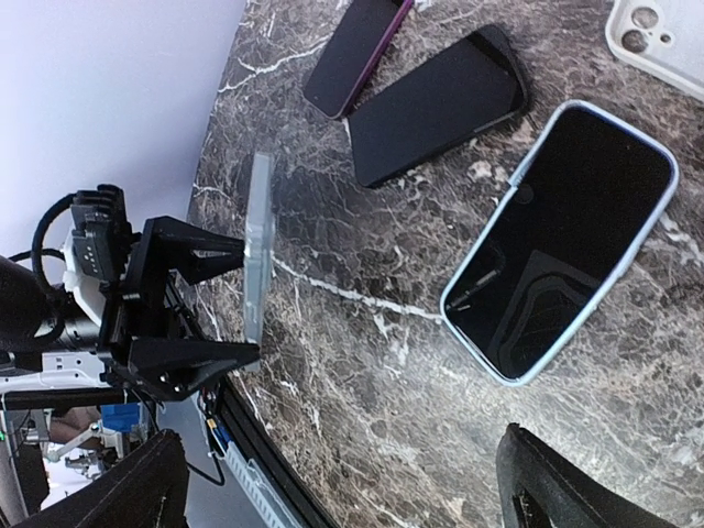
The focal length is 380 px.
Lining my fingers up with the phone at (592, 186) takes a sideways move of 12 cm right.
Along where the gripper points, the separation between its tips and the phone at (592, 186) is 10 cm.
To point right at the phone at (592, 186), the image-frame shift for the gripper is up.
